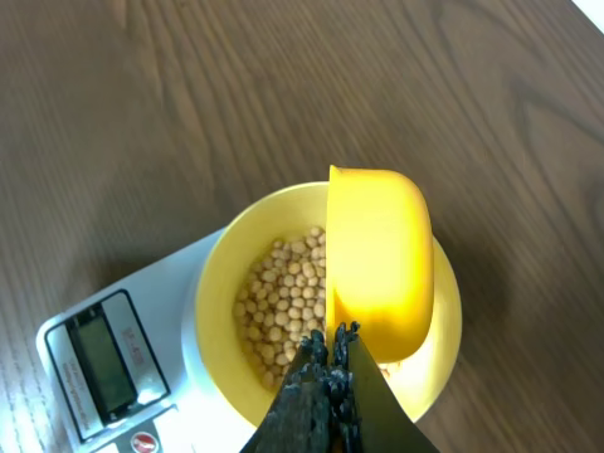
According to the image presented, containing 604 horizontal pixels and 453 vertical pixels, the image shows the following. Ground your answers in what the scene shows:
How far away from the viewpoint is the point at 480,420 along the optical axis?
0.247m

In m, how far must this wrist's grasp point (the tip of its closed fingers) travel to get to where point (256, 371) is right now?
0.130

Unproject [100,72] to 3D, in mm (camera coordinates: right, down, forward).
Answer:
(-156, -119, 320)

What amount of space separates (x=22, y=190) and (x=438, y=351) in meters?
0.291

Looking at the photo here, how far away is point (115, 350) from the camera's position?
24.0cm

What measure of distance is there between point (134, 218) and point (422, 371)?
0.693ft

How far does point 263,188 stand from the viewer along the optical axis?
291mm

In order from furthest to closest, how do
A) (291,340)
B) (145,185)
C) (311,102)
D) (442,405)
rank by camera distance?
(311,102) → (145,185) → (442,405) → (291,340)

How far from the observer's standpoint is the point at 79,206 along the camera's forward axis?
0.288 metres

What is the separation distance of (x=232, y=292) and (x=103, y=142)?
0.165 m

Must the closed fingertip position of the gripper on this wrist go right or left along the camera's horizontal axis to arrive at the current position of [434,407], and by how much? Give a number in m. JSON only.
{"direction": "right", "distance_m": 0.079}

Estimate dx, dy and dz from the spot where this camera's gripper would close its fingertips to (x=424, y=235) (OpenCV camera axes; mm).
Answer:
(31, -32, 21)

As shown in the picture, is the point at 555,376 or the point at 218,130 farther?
the point at 218,130

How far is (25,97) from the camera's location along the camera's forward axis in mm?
313

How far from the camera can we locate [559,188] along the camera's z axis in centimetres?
29.3

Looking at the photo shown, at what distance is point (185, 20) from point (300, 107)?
124 millimetres

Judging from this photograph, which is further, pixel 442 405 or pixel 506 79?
pixel 506 79

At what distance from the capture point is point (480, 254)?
0.278m

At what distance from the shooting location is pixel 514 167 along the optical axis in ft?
0.976

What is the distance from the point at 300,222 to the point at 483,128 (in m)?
0.178

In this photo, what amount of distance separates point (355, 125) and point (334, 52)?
6.9 cm

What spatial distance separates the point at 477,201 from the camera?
0.950 feet

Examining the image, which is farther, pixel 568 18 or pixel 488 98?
pixel 568 18

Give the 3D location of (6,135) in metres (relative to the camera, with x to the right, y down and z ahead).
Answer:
(-0.215, -0.067, 0.303)

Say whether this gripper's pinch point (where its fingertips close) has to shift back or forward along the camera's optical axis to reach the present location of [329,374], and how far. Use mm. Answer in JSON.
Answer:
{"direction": "back", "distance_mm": 20}

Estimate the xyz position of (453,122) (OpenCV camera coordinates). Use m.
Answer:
(0.117, -0.080, 0.308)

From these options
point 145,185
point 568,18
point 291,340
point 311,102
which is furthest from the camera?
point 568,18
